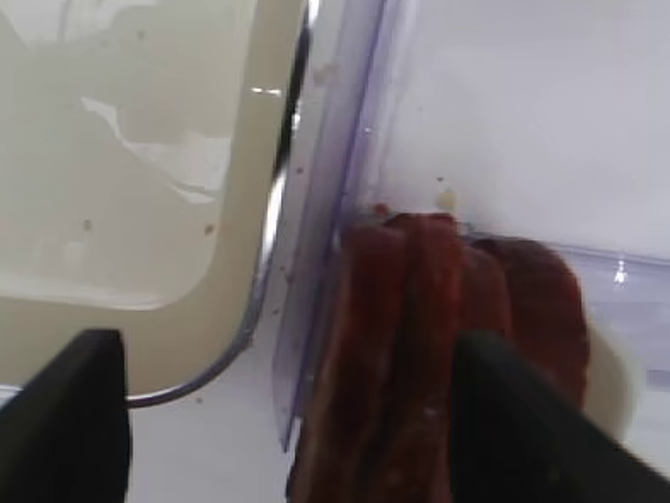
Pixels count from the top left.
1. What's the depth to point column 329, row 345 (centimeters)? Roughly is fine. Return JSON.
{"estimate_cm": 15}
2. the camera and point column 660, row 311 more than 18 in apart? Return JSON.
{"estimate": false}
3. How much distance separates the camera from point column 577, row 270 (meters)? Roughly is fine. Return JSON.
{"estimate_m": 0.21}
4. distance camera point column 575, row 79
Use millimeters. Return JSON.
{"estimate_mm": 191}
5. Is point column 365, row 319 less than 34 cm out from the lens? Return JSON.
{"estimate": true}
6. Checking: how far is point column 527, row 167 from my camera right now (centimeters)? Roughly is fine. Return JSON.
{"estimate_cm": 20}
